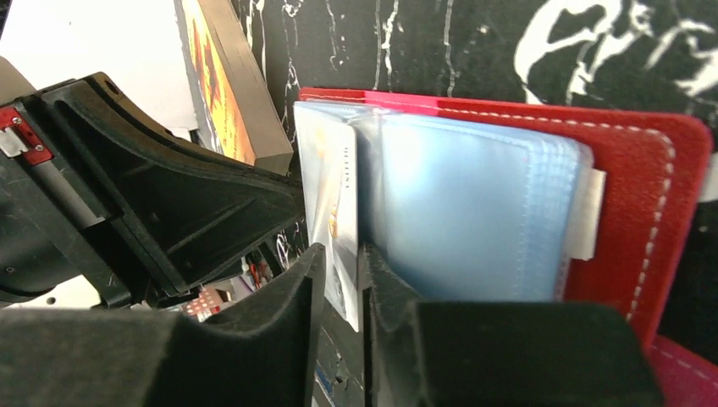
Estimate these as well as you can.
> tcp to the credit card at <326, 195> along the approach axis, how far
I'd say 18 millimetres.
